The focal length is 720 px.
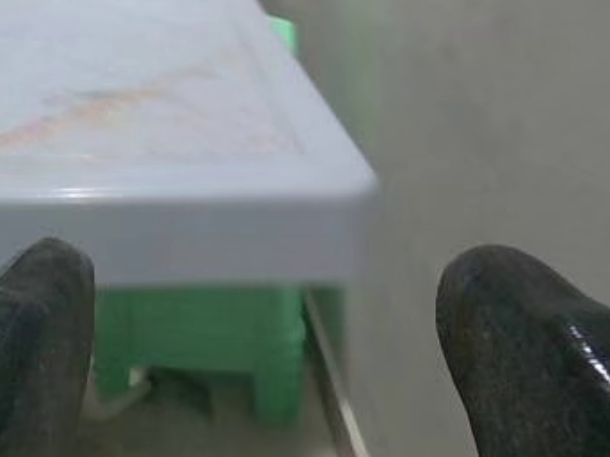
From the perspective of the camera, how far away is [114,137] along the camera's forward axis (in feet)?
1.06

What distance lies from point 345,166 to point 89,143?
0.12 meters

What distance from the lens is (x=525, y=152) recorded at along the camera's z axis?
22.31 inches

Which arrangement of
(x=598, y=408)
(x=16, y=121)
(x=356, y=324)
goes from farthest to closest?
(x=356, y=324) > (x=16, y=121) > (x=598, y=408)

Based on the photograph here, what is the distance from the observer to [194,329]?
1041 mm

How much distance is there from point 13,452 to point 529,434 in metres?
0.05

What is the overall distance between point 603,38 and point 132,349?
2.520ft

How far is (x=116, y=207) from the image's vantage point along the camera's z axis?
277 millimetres

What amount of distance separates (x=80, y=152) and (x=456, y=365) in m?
0.25

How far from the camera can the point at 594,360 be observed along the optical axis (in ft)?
0.24

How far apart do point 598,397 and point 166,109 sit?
318 millimetres

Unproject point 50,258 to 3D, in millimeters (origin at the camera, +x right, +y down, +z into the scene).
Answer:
(-33, 4, 89)

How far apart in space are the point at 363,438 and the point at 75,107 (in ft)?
2.09

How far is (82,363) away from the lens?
3.54 inches

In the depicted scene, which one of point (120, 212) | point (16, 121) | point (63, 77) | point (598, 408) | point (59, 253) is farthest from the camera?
point (63, 77)

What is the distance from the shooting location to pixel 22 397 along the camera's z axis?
0.211 ft

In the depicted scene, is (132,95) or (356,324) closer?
(132,95)

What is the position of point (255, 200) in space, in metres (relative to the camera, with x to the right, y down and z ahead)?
(-0.021, -0.012, 0.290)

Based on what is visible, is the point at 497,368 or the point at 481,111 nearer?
the point at 497,368

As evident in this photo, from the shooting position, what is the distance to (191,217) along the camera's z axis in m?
0.29

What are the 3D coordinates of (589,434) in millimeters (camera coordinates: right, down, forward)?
(26, 19, 69)

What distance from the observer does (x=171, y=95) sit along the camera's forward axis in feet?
1.25

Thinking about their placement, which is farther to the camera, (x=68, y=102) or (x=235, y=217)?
(x=68, y=102)
